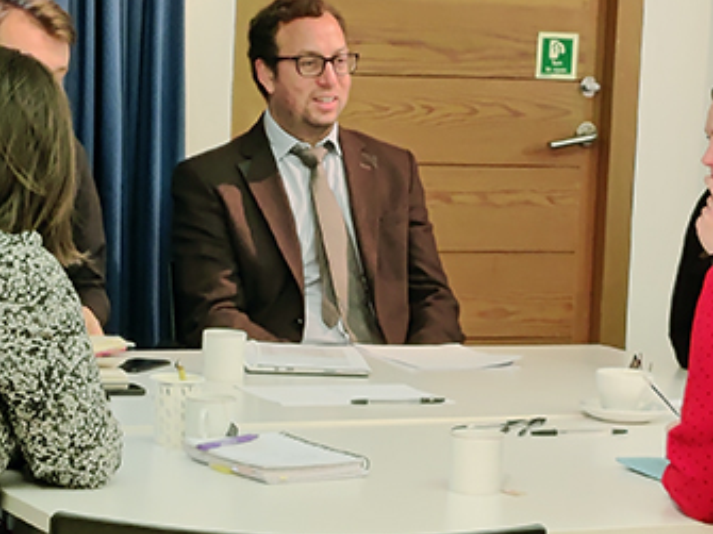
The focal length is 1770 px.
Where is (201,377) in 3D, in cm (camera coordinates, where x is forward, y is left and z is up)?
(301, 26, -19)

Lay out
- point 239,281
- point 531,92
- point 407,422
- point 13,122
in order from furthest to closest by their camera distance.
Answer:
1. point 531,92
2. point 239,281
3. point 407,422
4. point 13,122

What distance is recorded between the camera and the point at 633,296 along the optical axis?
16.1 feet

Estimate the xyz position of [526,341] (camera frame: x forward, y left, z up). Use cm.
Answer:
(485, -47, -20)

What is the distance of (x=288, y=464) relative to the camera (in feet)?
7.38

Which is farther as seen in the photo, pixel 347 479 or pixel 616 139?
pixel 616 139

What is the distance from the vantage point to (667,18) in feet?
15.9

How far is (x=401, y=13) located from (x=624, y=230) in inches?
33.9

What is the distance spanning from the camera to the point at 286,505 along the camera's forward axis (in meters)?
2.13

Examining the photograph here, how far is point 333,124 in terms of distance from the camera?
400 centimetres

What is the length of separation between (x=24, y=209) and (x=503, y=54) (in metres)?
2.74

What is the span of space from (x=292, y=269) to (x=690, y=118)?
1.52 m

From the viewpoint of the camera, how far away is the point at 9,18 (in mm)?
3752

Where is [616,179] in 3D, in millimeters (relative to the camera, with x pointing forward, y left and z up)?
(4826, -709, 238)

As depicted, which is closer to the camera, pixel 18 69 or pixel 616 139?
pixel 18 69

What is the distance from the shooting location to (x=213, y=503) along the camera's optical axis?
2.13 m

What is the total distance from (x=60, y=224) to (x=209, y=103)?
234 centimetres

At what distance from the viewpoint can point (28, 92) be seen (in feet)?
7.21

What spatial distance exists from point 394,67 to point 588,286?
831 mm

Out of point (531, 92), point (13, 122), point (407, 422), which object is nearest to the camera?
point (13, 122)

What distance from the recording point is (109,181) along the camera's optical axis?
4287 millimetres

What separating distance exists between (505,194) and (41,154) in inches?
107
